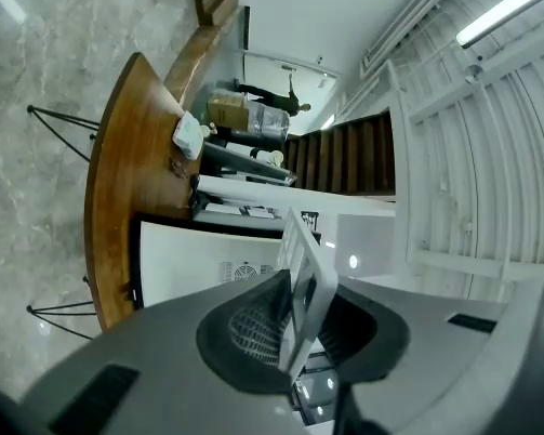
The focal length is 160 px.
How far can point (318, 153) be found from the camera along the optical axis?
292.8cm

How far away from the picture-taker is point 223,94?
166.0cm

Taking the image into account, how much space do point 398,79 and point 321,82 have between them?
1922 millimetres

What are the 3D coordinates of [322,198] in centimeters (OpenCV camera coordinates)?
(50.6, -18.4, 156.9)

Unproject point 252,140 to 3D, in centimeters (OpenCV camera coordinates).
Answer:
(-31.5, -115.0, 228.8)

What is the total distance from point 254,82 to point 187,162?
378.7 centimetres

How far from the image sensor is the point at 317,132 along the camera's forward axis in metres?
2.837

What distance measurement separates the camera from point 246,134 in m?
2.183

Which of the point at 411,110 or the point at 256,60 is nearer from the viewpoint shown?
the point at 411,110

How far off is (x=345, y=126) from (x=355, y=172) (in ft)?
2.916

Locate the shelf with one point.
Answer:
(308, 288)

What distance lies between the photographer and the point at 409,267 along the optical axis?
1469 mm

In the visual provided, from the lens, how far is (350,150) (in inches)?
91.70

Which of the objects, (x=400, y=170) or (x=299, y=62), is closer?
(x=400, y=170)

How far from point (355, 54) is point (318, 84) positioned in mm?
1125

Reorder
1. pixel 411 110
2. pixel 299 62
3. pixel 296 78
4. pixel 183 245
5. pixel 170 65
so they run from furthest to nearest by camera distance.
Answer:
pixel 296 78 > pixel 299 62 > pixel 411 110 > pixel 170 65 > pixel 183 245

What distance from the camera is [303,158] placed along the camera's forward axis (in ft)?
10.271

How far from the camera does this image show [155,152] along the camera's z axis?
415 mm
